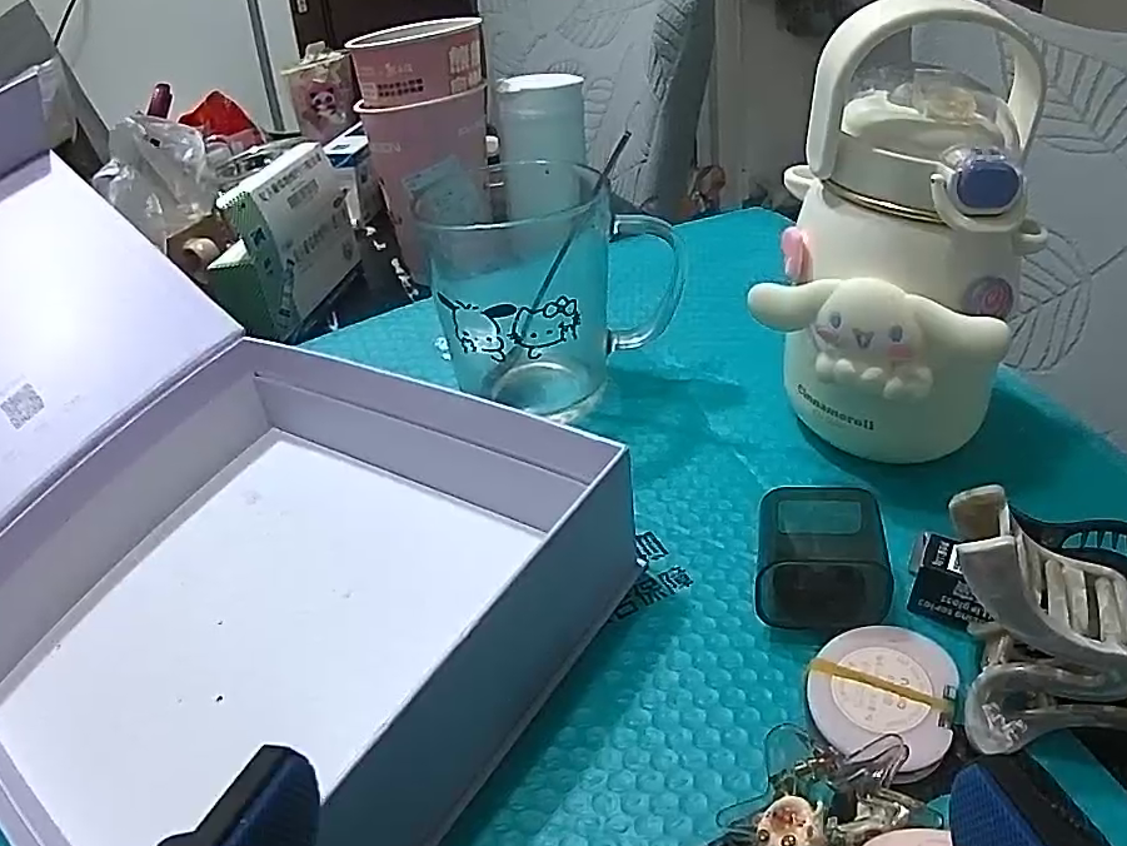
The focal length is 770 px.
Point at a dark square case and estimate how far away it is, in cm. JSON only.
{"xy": [816, 552], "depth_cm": 24.3}
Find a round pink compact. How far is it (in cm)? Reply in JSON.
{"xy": [879, 696], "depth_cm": 22.9}
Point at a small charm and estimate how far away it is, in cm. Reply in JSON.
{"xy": [807, 817], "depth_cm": 18.2}
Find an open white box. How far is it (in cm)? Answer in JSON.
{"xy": [228, 583], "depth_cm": 29.4}
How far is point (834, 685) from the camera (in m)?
0.234
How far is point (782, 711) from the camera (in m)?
0.242
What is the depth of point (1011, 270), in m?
0.252
